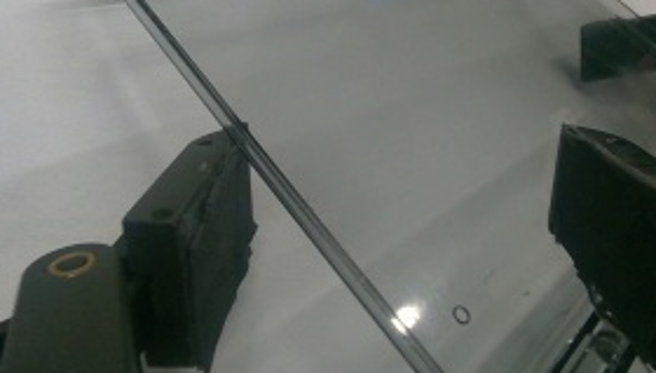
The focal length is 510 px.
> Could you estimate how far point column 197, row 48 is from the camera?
About 5.2 inches.
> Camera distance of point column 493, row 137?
About 6.7 inches.
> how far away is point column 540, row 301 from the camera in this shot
About 5.5 inches.
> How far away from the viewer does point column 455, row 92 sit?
About 6.8 inches.
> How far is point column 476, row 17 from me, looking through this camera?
About 7.9 inches.
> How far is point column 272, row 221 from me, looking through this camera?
About 4.3 inches.
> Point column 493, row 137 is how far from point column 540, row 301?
About 2.3 inches.
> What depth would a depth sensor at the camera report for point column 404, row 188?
About 5.6 inches.
